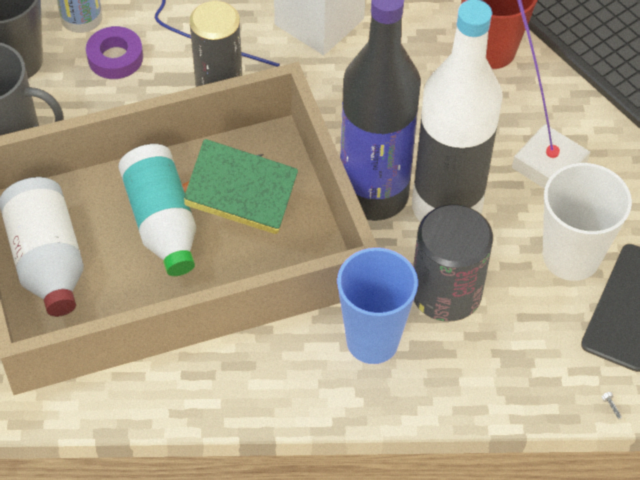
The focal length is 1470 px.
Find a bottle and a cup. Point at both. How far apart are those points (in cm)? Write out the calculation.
Bottle: pixel (43, 242), depth ≈ 145.9 cm
Cup: pixel (584, 210), depth ≈ 152.1 cm
Gap in the image plane ≈ 55.0 cm
Depth gap = 152.1 − 145.9 = 6.2 cm
Distance = √(gap in the image plane² + depth gap²) = √(55.0² + 6.2²) = 55.3 cm
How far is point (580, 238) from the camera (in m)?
1.437
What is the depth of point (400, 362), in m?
1.466
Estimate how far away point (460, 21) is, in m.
1.322
